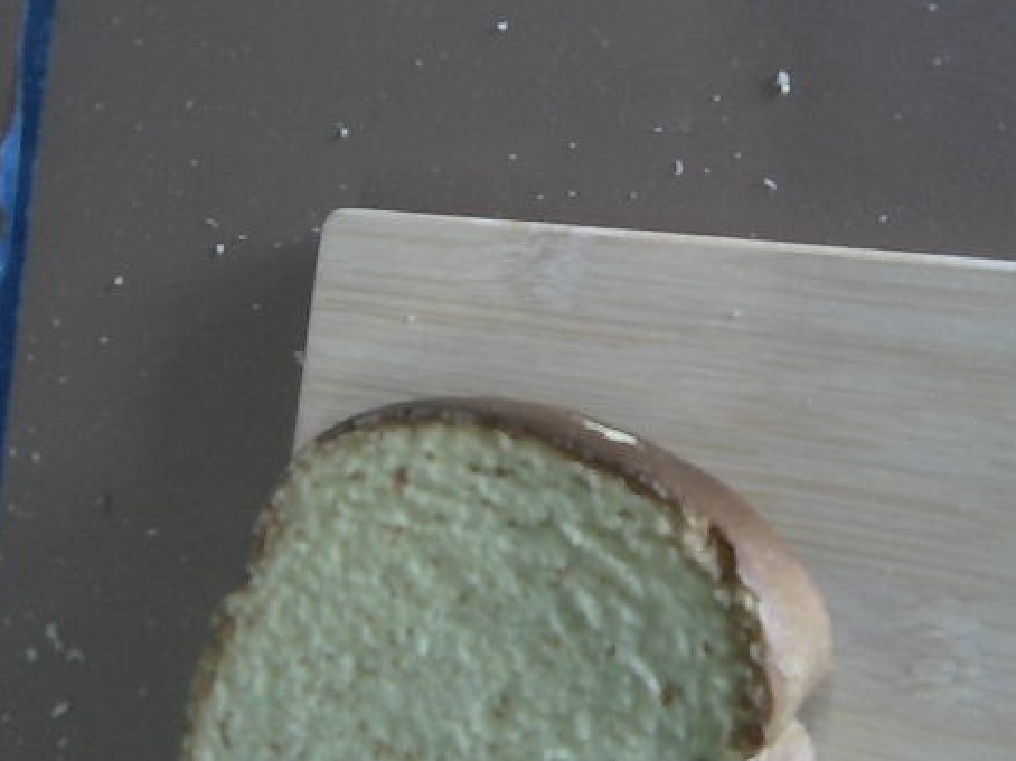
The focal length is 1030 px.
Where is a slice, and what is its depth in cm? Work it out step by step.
Location: (506, 609)
Endpoints: (224, 608), (824, 608)
Span in pixels = 824 - 224 = 600 px
True span ~ 10.4 cm
Depth = focal length * true span / span in pixels = 1030 * 10.4 / 600 = 17.9 cm
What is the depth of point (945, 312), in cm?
17.8
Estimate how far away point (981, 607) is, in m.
0.173
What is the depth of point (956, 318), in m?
0.178
